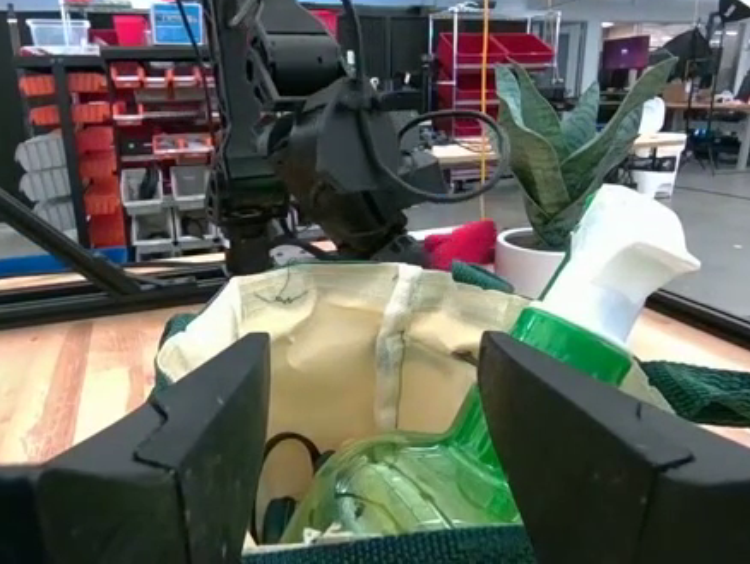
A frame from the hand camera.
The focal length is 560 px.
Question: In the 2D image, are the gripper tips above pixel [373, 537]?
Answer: Yes.

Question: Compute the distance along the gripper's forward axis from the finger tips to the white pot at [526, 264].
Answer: Close to 38.2 cm.

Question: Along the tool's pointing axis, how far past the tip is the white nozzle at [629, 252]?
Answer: I'd say 6.2 cm.

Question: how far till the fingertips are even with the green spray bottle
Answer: 6.2 cm or so.

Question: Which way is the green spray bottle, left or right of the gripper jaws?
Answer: Right, no doubt.

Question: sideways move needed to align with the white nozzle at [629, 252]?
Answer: 8.4 cm right, more or less.

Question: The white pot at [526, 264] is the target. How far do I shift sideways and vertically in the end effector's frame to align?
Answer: You'd move 18.0 cm right and 12.9 cm down.

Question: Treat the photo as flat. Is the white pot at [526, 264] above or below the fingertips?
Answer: The white pot at [526, 264] appears above the fingertips in the photo.

